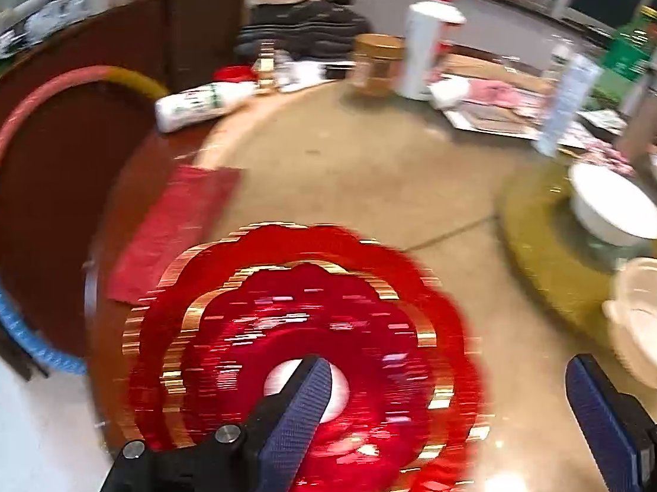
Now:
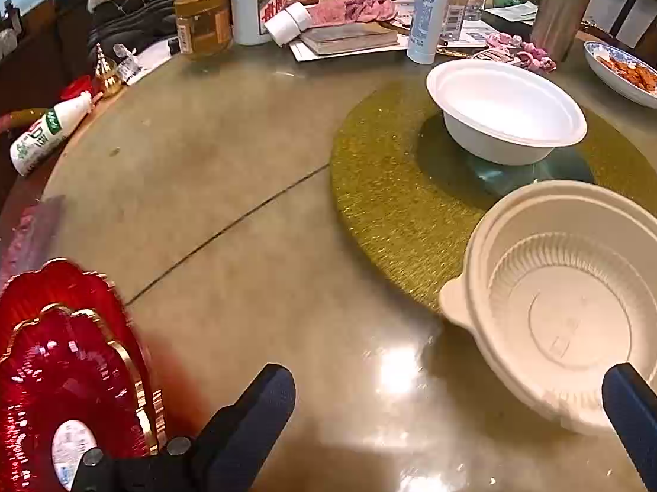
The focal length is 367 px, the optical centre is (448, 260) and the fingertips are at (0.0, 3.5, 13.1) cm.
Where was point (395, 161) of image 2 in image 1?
[540, 224]
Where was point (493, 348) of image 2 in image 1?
[640, 343]
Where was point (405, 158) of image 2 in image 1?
[545, 224]
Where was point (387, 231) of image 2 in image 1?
[544, 270]
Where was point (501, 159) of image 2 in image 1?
[610, 239]
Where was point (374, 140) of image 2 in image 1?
[526, 207]
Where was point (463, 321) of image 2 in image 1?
[624, 324]
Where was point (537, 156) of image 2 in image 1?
[633, 241]
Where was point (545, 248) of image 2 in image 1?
[636, 298]
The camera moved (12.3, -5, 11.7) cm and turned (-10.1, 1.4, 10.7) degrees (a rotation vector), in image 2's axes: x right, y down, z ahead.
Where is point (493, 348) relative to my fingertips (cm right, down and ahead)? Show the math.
Match in image 1: (640, 343)
Lens distortion: too large to triangulate
Estimated depth ≈ 14.3 cm
Right of the camera = (x - centre x) * depth / focal length = (493 - 448) * 14.3 / 367 = 1.8 cm
Down from the camera = (y - centre y) * depth / focal length = (348 - 260) * 14.3 / 367 = 3.4 cm
Offset = (right, down, depth) - fingertips = (1.8, 3.4, 14.3) - (0.0, 3.5, 13.1) = (1.8, -0.1, 1.2) cm
Between the fingers? maybe
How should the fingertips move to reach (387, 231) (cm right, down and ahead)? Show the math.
Match in image 1: (544, 270)
Lens distortion: small
With the camera's turn undone = (544, 270) rotated by (10.1, -1.4, -10.7) degrees = (530, 188)
Disparity in x = 530 - 387 = 143 px
Pixels from centre = 530 - 448 = 82 px
Depth = (focal length * move right - pixels from centre * move ahead) / disparity = (367 * 12.3 - 82 * 11.7) / 143 = (4514.1 - 959.4) / 143 = 3554.7 / 143 = 24.9 cm
Right of the camera = (x - centre x) * depth / focal length = (387 - 448) * 24.9 / 367 = -4.1 cm
Down from the camera = (y - centre y) * depth / focal length = (231 - 260) * 24.9 / 367 = -2.0 cm
Offset = (right, down, depth) - fingertips = (-4.1, -2.0, 24.9) - (0.0, 3.5, 13.1) = (-4.1, -5.5, 11.8) cm
Between the fingers? no
